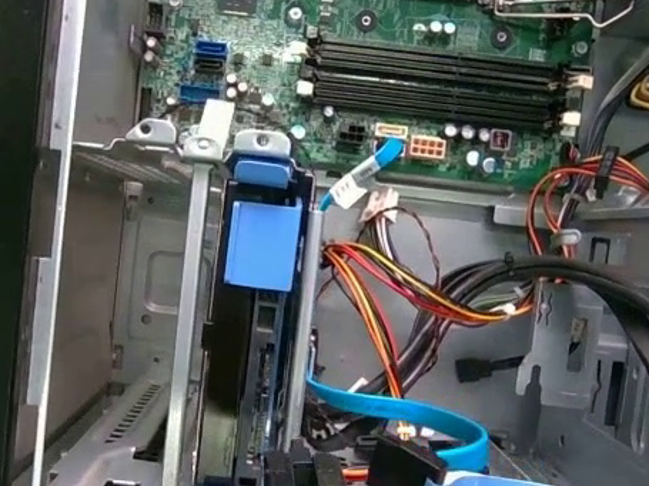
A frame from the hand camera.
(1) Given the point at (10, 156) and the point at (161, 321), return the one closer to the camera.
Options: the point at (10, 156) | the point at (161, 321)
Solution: the point at (10, 156)
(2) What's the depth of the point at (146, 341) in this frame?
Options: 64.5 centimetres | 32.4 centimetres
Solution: 32.4 centimetres
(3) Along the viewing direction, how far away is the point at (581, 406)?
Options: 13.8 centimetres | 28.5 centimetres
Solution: 28.5 centimetres
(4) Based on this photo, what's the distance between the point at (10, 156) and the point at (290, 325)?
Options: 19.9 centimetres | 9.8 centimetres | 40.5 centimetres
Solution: 9.8 centimetres
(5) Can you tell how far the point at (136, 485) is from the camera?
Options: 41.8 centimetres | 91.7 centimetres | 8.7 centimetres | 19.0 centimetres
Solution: 19.0 centimetres
